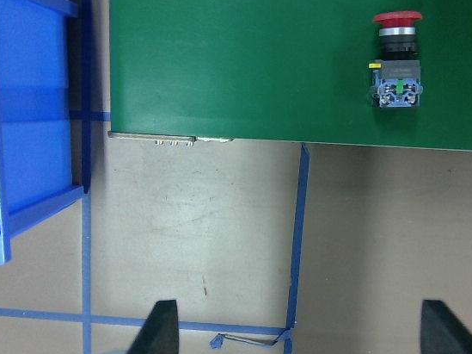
Q: If I'm looking through this camera, how far away is the blue bin near 33,188 in cm?
A: 36.3
Q: Left or right: which way must the jaws travel to line up with the blue bin near 33,188?
A: left
Q: Based on the wrist camera, what up or down move of the end effector aligns it with the blue bin near 33,188 in cm?
A: up: 1.3
